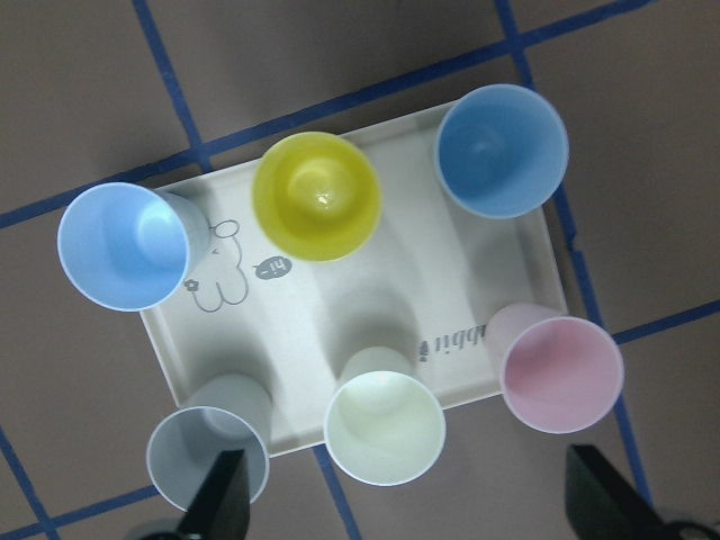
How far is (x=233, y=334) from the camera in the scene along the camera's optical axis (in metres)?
0.400

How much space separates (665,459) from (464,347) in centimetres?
19.8

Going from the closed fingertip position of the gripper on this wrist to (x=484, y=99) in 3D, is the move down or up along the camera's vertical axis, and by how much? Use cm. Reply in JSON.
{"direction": "up", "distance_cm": 16.0}

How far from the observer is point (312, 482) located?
42.3 cm

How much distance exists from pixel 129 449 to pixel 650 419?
420 millimetres

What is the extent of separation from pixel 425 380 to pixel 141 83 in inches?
11.90

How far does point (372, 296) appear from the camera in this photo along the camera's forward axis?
1.297ft

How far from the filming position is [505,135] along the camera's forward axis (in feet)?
1.147

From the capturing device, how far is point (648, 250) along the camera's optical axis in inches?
15.68

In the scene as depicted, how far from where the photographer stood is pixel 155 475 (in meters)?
0.336

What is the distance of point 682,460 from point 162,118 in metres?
0.489

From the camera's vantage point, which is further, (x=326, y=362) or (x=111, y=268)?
(x=326, y=362)

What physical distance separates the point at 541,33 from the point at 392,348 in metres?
0.253

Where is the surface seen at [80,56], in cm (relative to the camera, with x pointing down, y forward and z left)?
(-15.1, 36.5, 19.8)

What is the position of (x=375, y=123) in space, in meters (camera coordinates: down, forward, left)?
(-0.107, 0.375, -0.009)

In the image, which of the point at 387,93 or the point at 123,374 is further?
the point at 123,374

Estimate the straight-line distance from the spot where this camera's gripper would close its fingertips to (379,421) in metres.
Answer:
0.222

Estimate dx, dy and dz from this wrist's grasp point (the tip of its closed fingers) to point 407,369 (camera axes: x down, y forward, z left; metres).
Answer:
(0.007, 0.184, -0.017)

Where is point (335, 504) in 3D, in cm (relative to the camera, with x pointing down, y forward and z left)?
(19.0, 42.6, 2.2)

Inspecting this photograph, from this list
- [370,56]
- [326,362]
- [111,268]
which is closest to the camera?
[111,268]

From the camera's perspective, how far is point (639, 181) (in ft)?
1.276

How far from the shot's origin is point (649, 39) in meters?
0.371

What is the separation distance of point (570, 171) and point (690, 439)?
9.59 inches

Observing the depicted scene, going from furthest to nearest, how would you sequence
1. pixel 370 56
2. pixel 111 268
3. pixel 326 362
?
pixel 326 362 → pixel 370 56 → pixel 111 268

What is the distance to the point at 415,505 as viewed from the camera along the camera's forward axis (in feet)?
1.405

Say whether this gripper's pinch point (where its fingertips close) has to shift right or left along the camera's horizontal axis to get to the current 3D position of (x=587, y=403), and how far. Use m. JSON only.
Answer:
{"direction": "right", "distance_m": 0.132}
